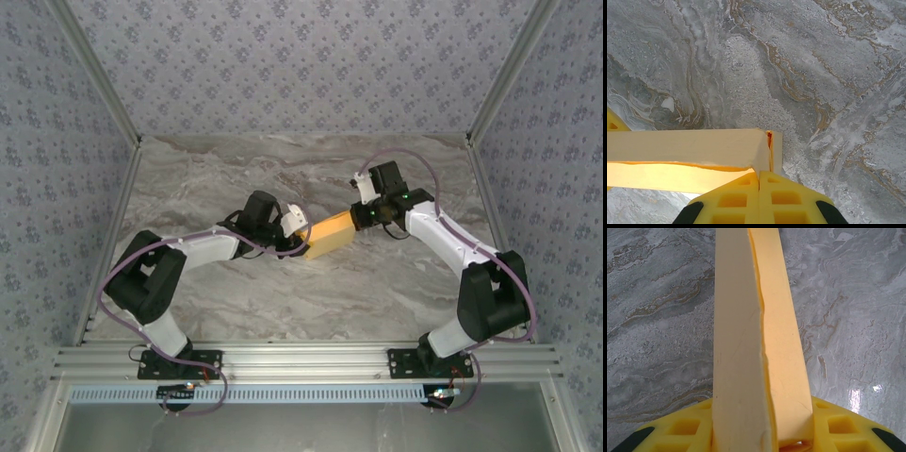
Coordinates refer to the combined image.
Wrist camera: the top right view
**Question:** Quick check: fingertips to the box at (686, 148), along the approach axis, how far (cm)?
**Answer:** Around 1.9 centimetres forward.

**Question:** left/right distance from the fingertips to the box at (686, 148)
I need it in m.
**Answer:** Maybe 0.043 metres to the left.

